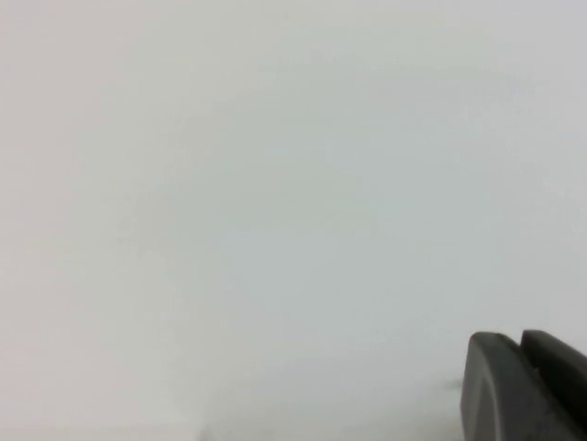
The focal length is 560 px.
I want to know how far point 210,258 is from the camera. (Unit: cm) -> 54.4 centimeters from the camera.
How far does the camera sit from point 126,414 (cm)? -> Around 63.4 centimeters.
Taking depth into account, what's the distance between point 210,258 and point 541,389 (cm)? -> About 47.2 centimeters.
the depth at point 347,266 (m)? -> Close to 0.528 meters.
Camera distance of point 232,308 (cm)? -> That's 56.4 centimeters.
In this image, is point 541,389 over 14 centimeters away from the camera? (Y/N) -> N
